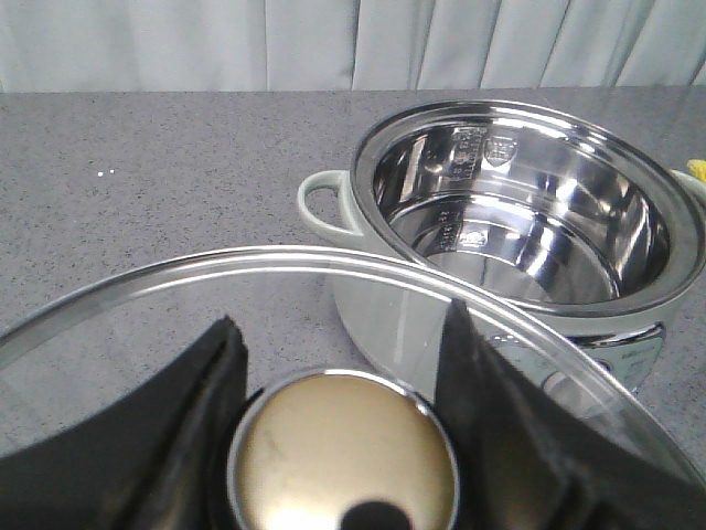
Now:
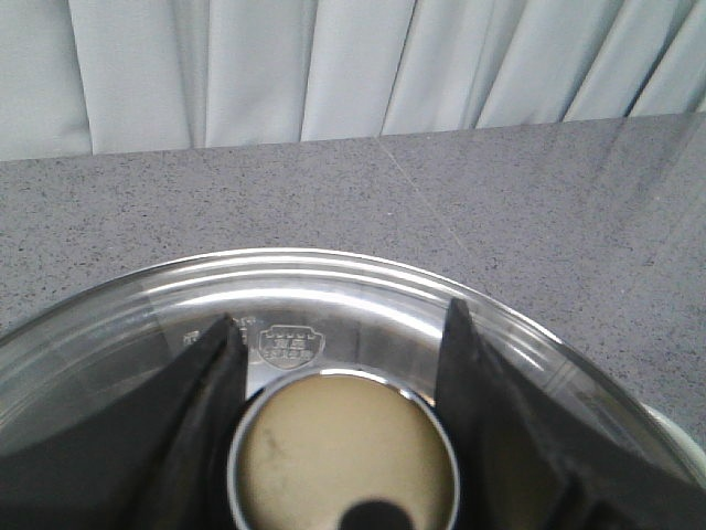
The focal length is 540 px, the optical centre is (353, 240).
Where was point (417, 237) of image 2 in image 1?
hidden
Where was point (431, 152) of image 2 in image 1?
[577, 99]
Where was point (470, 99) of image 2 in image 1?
[612, 62]
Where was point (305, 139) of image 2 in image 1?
[483, 86]
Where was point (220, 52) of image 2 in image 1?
[439, 21]
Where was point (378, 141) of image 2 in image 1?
[537, 92]
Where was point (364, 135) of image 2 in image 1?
[526, 85]
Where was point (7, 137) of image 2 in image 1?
[310, 72]
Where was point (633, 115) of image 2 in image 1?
out of view
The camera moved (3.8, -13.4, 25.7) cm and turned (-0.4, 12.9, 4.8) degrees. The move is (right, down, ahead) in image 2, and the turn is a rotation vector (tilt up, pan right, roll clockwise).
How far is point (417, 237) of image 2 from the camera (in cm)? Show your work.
In image 1: hidden, so can't triangulate
Estimated depth: about 46.2 cm
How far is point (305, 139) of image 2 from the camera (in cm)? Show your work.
In image 1: (483, 86)
Lens distortion: small
Corrected for the turn = (483, 86) rotated by (0.4, -12.9, -4.8) degrees = (346, 81)
Parallax in y = 81 - 139 = -58 px
Pixels from centre = 81 - 240 = -159 px
Depth = (focal length * move down - pixels from centre * move ahead) / parallax = (540 * (-13.4) - (-159) * 25.7) / (-58) = (-7236 - (-4086.3)) / (-58) = -3149.7 / (-58) = 54.3 cm
